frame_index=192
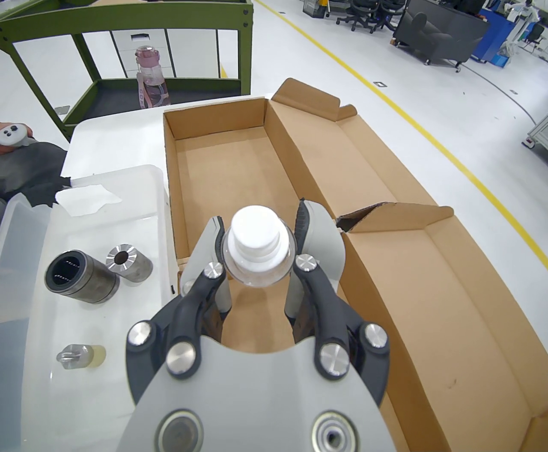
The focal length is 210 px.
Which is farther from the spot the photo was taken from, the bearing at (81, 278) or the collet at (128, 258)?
The collet

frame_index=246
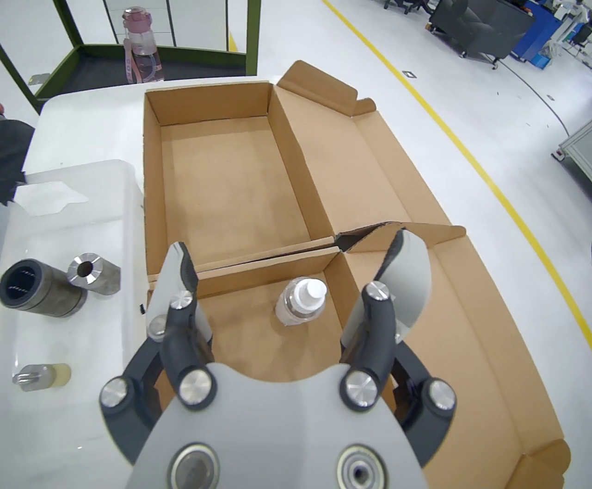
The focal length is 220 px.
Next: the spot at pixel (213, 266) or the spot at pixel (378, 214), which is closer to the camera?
The spot at pixel (213, 266)

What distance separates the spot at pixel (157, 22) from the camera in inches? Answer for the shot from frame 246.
52.1 in

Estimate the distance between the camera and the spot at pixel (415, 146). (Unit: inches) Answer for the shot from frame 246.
56.5 in

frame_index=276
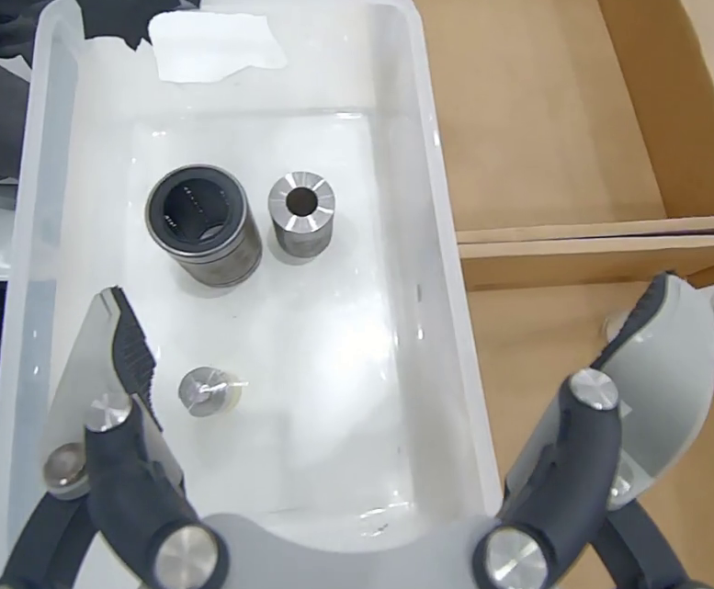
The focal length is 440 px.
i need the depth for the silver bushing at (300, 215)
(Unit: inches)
10.4 in

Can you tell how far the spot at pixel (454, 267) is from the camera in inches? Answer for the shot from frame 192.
12.7 in

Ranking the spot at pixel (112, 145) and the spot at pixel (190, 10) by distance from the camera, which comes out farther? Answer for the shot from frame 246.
The spot at pixel (190, 10)

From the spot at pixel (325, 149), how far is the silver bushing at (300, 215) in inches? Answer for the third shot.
2.9 in

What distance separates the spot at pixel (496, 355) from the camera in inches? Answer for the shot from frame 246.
11.6 in

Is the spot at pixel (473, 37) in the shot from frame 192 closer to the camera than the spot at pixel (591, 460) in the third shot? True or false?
False

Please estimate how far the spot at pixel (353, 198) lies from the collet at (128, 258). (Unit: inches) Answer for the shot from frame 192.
12.9 in

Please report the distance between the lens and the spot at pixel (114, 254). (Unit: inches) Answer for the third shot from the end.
10.0 in

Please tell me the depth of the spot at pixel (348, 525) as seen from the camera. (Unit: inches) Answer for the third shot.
10.4 in

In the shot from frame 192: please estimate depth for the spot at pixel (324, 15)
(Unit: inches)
126.3 in

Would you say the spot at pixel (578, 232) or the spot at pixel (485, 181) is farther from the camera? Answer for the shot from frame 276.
The spot at pixel (485, 181)

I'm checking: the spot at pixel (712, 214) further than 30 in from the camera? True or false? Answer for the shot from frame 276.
False

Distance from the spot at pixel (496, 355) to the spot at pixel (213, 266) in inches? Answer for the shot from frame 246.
16.1 in

